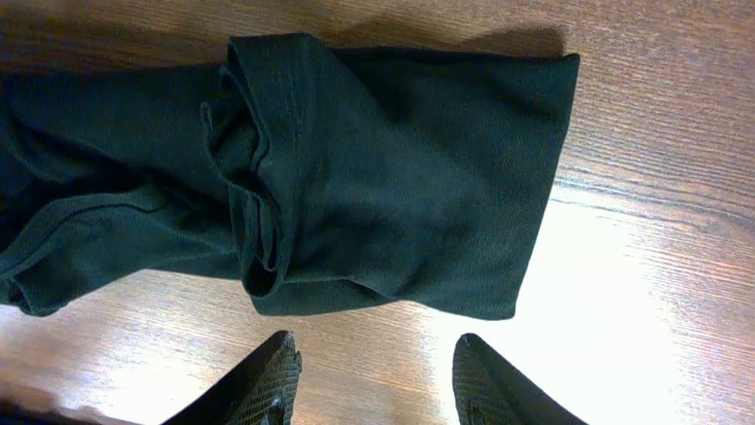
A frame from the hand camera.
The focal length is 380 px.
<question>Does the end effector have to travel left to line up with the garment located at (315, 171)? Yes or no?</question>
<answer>Yes</answer>
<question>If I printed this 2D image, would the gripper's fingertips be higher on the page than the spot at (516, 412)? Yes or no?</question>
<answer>Yes.</answer>
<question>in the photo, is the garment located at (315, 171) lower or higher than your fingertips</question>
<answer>In the photo, the garment located at (315, 171) appears higher than the fingertips.</answer>
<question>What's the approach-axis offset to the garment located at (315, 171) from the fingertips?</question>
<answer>About 12cm along the axis.</answer>
